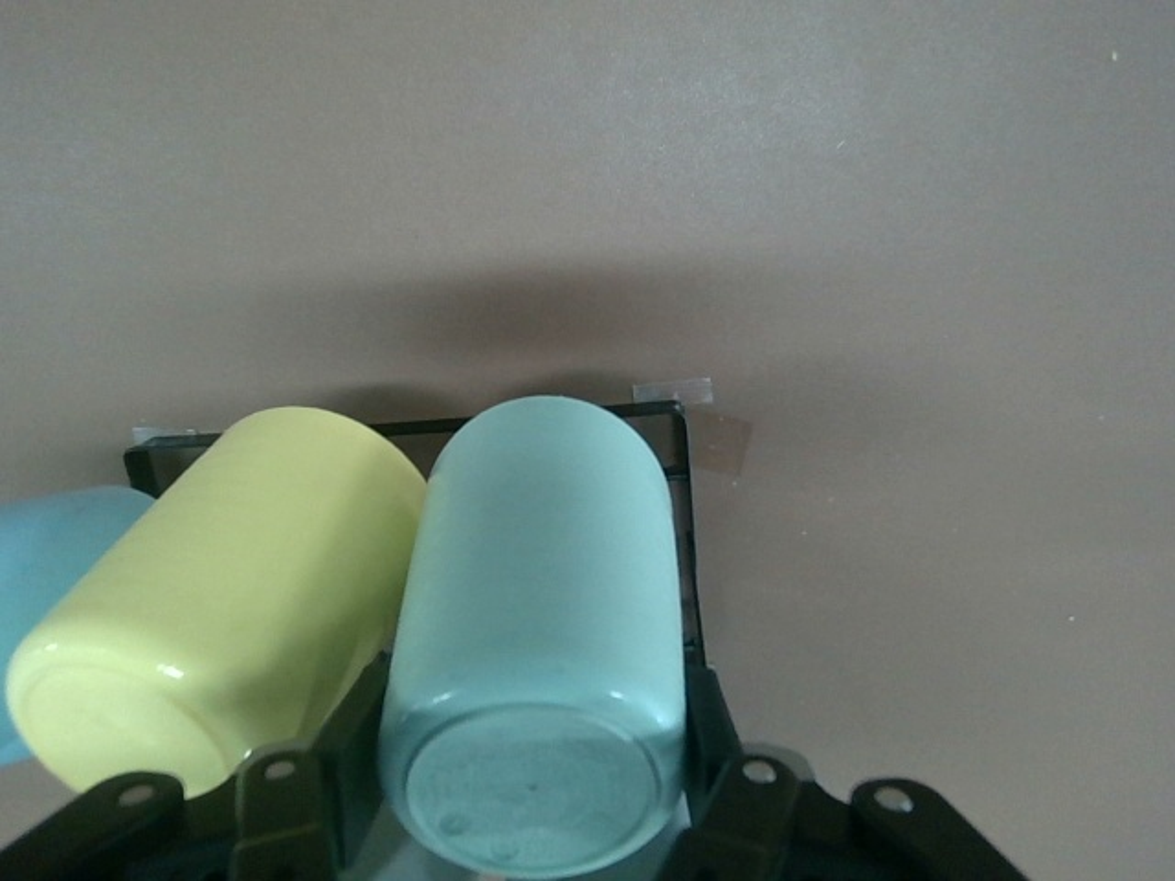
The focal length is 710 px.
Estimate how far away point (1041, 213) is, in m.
0.248
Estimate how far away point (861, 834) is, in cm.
10.1
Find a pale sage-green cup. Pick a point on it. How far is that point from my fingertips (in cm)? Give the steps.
Where the fingertips would meet: at (545, 701), depth ≈ 16.4 cm
Pale sage-green cup: at (535, 634), depth ≈ 12.4 cm
Forward = object depth - fingertip depth = 12.4 - 16.4 = -4.0 cm
Right of the fingertips ≈ 0.1 cm
Down from the fingertips ≈ -2.6 cm
Total distance = sqrt(forward^2 + right^2 + down^2) = sqrt((-4.0)^2 + 0.1^2 + (-2.6)^2) = 4.8 cm
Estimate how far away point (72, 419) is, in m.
0.294
